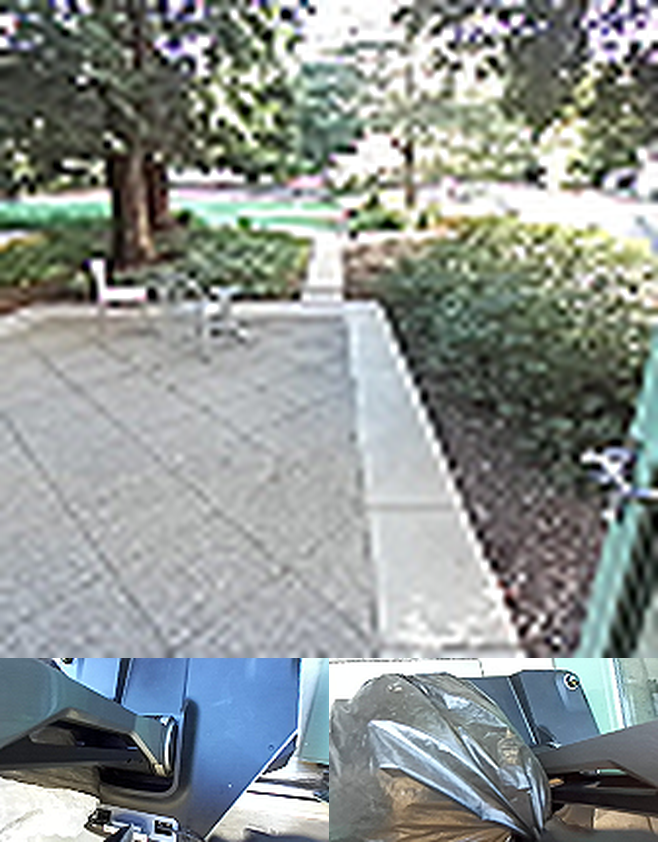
From the camera's point of view, is the spot at pixel (654, 755) more than 20cm away?
[a] Yes
[b] No
[b] No
Depth reading at the spot at pixel (615, 756)?
[a] 9.1cm
[b] 16.3cm
[b] 16.3cm
Depth estimate for the spot at pixel (520, 708), please.
[a] 56.0cm
[b] 111.4cm
[a] 56.0cm
Is the spot at pixel (551, 825) or the spot at pixel (633, 807) the nearer one?
[a] the spot at pixel (551, 825)
[b] the spot at pixel (633, 807)
[a] the spot at pixel (551, 825)
Report the depth value at the spot at pixel (654, 743).
[a] 23.3cm
[b] 8.6cm
[c] 14.2cm
[c] 14.2cm
If I drew a straight line from the spot at pixel (520, 708) to the spot at pixel (654, 755), how long would it be?
[a] 24.1cm
[b] 13.1cm
[c] 44.4cm
[d] 81.8cm
[c] 44.4cm
How far away does the spot at pixel (517, 825) sit from the point where this was shot?
[a] 19.4cm
[b] 11.8cm
[b] 11.8cm
